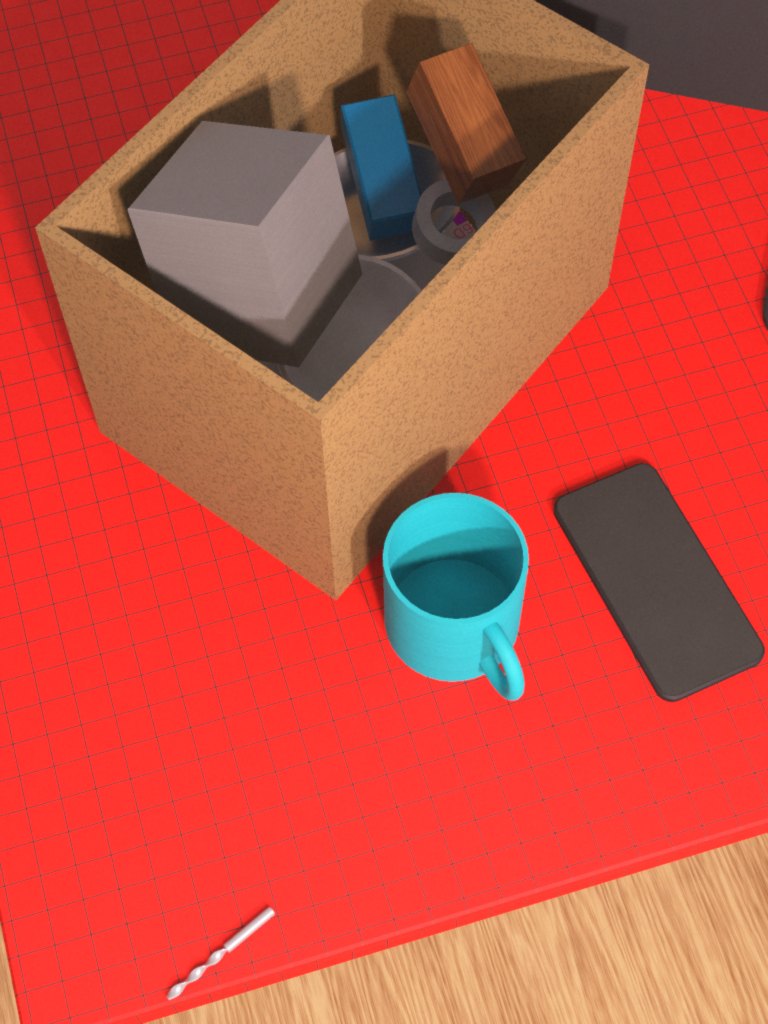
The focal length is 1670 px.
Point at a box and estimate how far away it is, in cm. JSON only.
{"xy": [251, 237], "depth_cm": 88.6}
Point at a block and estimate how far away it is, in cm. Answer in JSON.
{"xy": [381, 165], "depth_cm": 104.1}
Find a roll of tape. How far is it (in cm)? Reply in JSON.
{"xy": [431, 234], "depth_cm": 101.0}
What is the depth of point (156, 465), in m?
1.080
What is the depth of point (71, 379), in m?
1.124
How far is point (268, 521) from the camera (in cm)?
101.9
